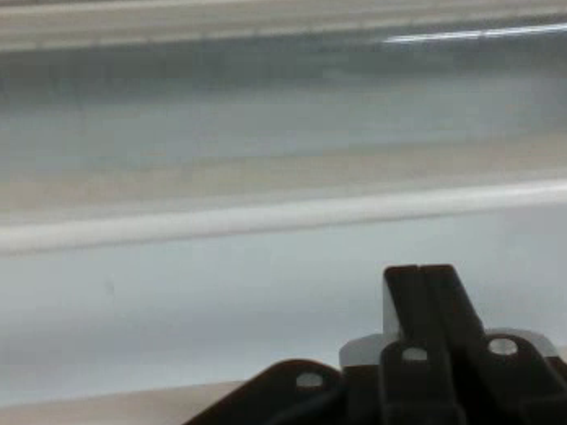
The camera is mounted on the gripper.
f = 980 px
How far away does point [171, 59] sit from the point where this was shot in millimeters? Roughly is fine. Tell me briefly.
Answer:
Depth: 393 mm.
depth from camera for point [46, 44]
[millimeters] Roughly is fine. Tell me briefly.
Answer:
Roughly 396 mm from the viewpoint.
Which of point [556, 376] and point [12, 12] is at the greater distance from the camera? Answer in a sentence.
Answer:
Point [12, 12] lies farther out.
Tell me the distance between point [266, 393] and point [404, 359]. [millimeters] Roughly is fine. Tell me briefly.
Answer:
23 mm
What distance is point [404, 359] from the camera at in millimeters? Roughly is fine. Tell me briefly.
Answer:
147 mm or so.
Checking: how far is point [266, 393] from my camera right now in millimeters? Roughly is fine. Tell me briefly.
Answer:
Somewhere near 137 mm.
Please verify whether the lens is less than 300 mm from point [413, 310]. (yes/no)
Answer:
yes
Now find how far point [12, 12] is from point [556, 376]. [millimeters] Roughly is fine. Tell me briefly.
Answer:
Estimated: 324 mm.
